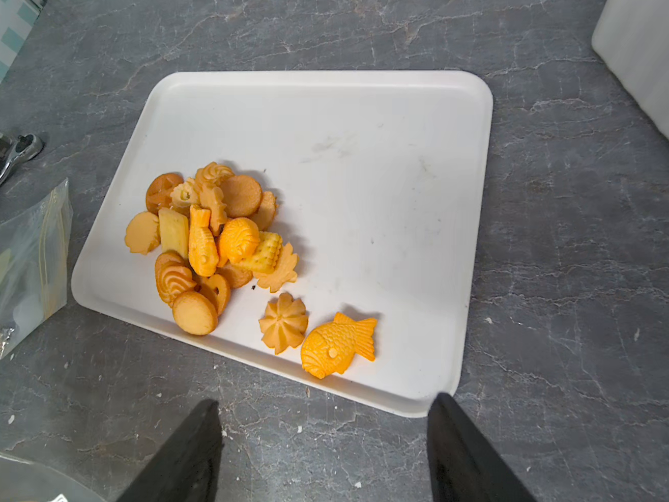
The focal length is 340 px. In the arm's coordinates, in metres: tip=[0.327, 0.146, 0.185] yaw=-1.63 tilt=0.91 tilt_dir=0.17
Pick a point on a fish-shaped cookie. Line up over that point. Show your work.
Fish-shaped cookie: pixel (339, 339)
Where the gripper would land: (384, 407)
Error right in the image ≈ -0.032 m
Error up in the image ≈ 0.043 m
Image right, in the arm's axes = (cos(yaw), sin(yaw)) = (cos(-1.63), sin(-1.63)) = (-0.059, -0.998)
Image up, in the arm's axes = (-sin(yaw), cos(yaw)) = (0.998, -0.059)
Move = error right × image right + error up × image up = -0.032 × (-0.059, -0.998) + 0.043 × (0.998, -0.059) = (0.045, 0.029) m
Target = tip + move = (0.327, 0.146) + (0.045, 0.029) = (0.372, 0.175) m
Distance to move = √(0.045² + 0.029²) = 0.054 m
Lined up to begin with (within 0.02 m)? 0.054 ≥ 0.02, so no
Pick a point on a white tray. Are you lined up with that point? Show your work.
White tray: pixel (366, 146)
Where the gripper would land: (384, 407)
Error right in the image ≈ -0.004 m
Error up in the image ≈ 0.208 m
Image right, in the arm's axes = (cos(yaw), sin(yaw)) = (cos(-1.63), sin(-1.63)) = (-0.059, -0.998)
Image up, in the arm's axes = (-sin(yaw), cos(yaw)) = (0.998, -0.059)
Move = error right × image right + error up × image up = -0.004 × (-0.059, -0.998) + 0.208 × (0.998, -0.059) = (0.208, -0.008) m
Target = tip + move = (0.327, 0.146) + (0.208, -0.008) = (0.535, 0.138) m
Distance to move = √(0.208² + (-0.008)²) = 0.208 m
Lined up (within 0.02 m)? 0.208 ≥ 0.02, so no
